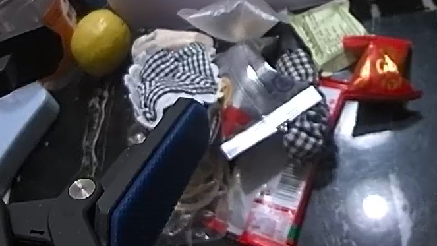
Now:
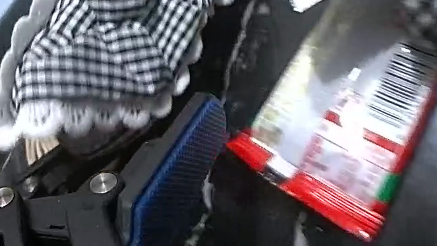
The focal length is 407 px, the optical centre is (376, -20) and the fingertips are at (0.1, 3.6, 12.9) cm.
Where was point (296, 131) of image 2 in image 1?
[240, 211]
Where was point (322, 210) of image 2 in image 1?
out of view
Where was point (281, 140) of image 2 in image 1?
[233, 216]
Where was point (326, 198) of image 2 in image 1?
[261, 242]
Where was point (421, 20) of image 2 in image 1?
[291, 150]
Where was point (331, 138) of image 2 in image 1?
[259, 211]
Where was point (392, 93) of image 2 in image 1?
[286, 185]
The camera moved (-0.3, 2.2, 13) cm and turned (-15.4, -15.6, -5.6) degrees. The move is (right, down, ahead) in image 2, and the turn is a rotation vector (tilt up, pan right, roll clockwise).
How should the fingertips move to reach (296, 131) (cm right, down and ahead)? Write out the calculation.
Match in image 1: (240, 211)
Lens distortion: too large to triangulate
Depth by eye ~ 13.0 cm
Right of the camera ~ -2.7 cm
Down from the camera ~ 5.1 cm
From the fingertips = (right, down, depth) - fingertips = (-2.7, 5.1, 13.0) - (0.1, 3.6, 12.9) = (-2.8, 1.5, 0.1) cm
Between the fingers? maybe
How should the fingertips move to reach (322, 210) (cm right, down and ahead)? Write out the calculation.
Match in image 1: out of view, so can't triangulate
Depth by eye ~ 11.4 cm
Right of the camera ~ -1.7 cm
Down from the camera ~ 7.3 cm
From the fingertips = (right, down, depth) - fingertips = (-1.7, 7.3, 11.4) - (0.1, 3.6, 12.9) = (-1.8, 3.7, -1.5) cm
Between the fingers? no
